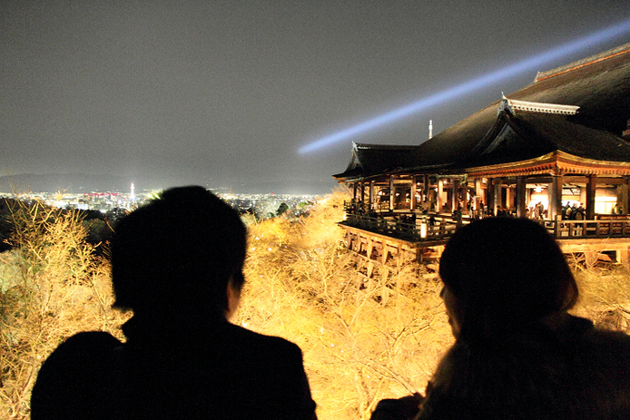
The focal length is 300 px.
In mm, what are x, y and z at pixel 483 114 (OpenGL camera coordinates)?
(10821, 6118, -19267)

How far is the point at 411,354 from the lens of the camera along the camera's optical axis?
9.74 metres

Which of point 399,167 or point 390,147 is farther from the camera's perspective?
point 390,147

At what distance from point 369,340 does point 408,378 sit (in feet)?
7.78

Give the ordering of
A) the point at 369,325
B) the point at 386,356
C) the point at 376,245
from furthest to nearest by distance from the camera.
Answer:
the point at 376,245 → the point at 369,325 → the point at 386,356

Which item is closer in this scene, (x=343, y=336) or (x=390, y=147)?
(x=343, y=336)

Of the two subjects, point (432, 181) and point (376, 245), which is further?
point (432, 181)

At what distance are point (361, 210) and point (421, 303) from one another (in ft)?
23.4

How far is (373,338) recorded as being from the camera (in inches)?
451

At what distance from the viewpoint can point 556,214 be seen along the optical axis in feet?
30.4

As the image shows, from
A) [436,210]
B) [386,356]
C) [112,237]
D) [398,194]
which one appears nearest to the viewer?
[112,237]

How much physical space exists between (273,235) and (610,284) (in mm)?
21259

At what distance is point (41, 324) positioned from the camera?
26.8 feet

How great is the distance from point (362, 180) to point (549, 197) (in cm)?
953

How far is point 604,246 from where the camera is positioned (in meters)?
9.65

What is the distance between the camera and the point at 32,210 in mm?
9293

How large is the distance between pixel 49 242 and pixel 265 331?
26.8 ft

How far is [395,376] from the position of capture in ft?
26.3

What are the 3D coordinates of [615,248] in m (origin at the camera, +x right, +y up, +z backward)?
(9.70, -1.24, -9.72)

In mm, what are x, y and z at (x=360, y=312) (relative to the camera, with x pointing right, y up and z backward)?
(1930, -4326, -12635)

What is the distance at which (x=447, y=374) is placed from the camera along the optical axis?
2.93 feet

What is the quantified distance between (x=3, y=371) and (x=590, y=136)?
20566 mm

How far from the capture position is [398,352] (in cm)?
975
